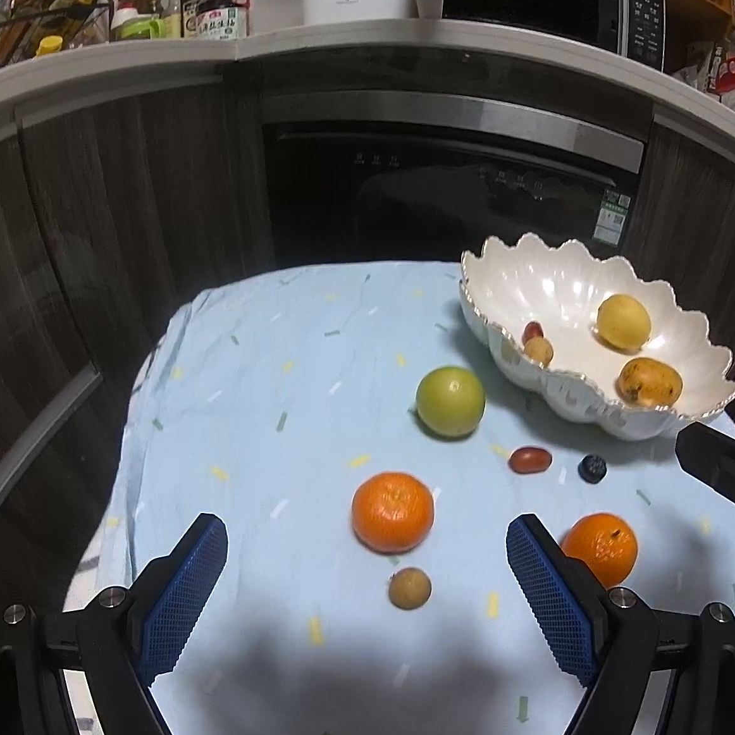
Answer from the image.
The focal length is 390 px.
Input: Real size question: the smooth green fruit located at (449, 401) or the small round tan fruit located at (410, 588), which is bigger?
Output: the smooth green fruit
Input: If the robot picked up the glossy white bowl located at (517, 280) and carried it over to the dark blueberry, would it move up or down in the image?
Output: down
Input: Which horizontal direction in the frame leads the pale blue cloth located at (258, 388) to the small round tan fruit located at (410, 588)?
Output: right
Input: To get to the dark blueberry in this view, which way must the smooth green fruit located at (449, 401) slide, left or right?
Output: right
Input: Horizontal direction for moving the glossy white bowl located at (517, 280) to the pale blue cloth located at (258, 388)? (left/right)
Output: left
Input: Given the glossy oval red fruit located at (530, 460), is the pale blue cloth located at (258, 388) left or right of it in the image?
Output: left
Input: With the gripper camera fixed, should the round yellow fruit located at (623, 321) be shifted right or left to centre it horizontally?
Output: left
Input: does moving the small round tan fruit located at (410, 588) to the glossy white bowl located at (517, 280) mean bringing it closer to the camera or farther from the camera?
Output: farther
